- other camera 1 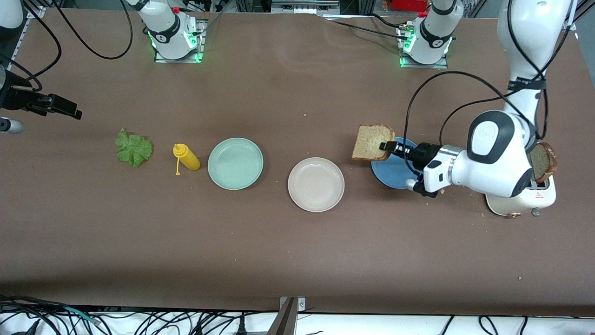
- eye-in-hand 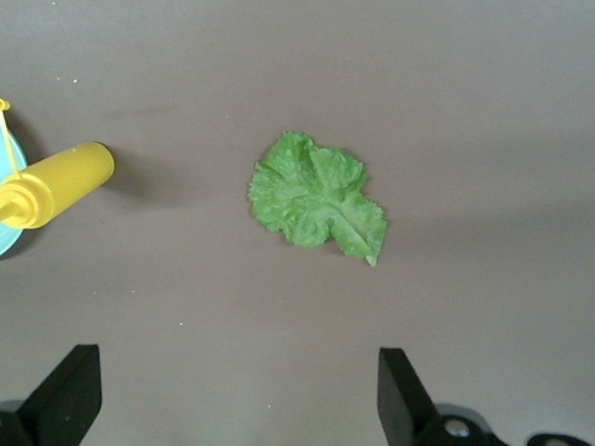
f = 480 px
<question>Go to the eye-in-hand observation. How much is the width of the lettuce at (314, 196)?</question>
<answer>Looks like 15.2 cm.</answer>
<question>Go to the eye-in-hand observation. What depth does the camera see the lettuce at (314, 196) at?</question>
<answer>It's roughly 49.7 cm from the lens.</answer>
